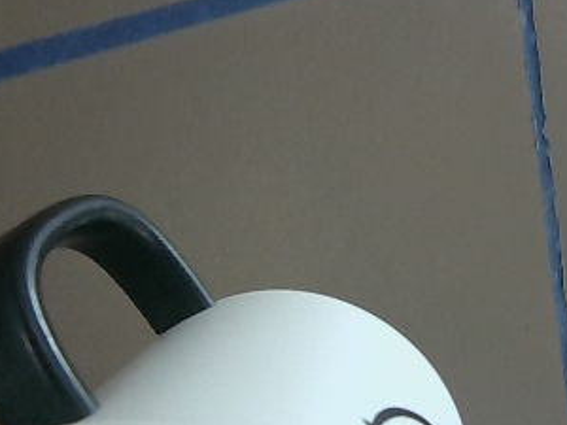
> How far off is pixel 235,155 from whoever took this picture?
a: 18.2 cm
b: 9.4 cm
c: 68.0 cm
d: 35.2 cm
d
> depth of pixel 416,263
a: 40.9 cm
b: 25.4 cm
a
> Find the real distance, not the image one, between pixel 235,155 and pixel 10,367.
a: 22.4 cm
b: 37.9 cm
a
